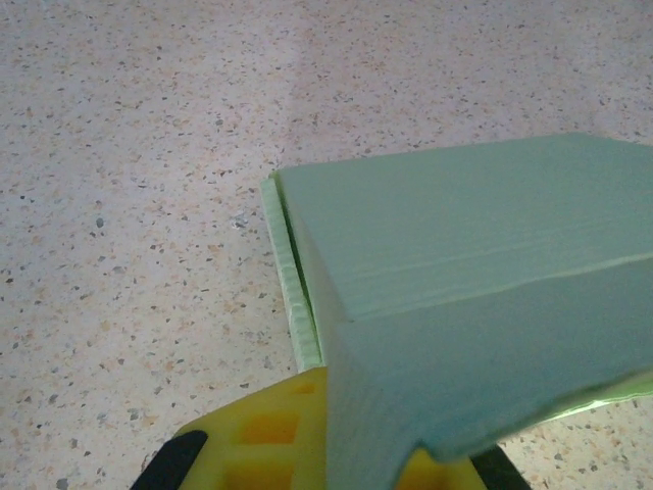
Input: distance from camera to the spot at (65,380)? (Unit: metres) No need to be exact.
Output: 0.14 metres
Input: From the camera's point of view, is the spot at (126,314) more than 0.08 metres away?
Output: yes
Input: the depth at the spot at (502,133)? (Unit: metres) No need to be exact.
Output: 0.24 metres
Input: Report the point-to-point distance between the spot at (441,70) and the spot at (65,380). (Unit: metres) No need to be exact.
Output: 0.27 metres
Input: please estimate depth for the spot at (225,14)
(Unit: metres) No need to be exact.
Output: 0.29 metres
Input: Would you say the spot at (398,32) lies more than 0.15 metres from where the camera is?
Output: yes
